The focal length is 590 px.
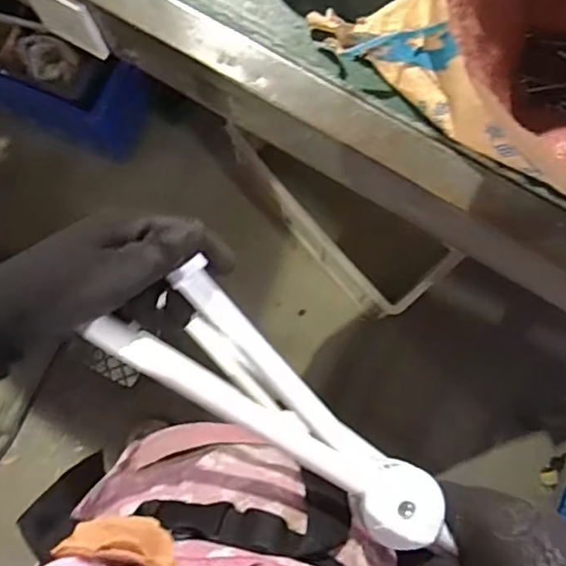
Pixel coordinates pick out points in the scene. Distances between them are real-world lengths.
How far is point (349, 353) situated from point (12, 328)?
1116 mm

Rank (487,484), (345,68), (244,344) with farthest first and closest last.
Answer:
(487,484), (345,68), (244,344)

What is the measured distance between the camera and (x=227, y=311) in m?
0.367

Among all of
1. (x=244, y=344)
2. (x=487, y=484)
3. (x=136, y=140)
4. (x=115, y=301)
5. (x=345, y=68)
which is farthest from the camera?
(x=136, y=140)

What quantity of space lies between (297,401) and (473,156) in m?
0.300

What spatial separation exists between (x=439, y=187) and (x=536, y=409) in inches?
39.69

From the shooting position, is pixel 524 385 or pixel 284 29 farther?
pixel 524 385

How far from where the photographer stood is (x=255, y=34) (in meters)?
0.580

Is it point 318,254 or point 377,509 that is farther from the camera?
point 318,254

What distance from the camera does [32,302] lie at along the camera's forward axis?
308 millimetres

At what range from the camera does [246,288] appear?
158.7cm

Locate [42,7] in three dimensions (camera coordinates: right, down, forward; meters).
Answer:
(-0.266, -0.305, 0.645)

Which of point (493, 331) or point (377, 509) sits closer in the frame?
point (377, 509)

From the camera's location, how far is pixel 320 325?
1421 mm

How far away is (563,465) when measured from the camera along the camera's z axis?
1311 millimetres

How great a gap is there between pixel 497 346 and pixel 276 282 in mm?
539

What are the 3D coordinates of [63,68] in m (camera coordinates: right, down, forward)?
(-0.488, -0.478, 1.299)

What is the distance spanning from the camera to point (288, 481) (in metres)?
0.403

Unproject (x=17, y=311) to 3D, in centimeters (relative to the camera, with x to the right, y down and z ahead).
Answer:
(-13.7, 1.5, 30.8)

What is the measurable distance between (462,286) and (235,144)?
24.68 inches

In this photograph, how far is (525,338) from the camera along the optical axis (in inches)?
52.59

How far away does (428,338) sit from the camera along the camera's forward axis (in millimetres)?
1387

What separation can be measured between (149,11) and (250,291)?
1.033 m
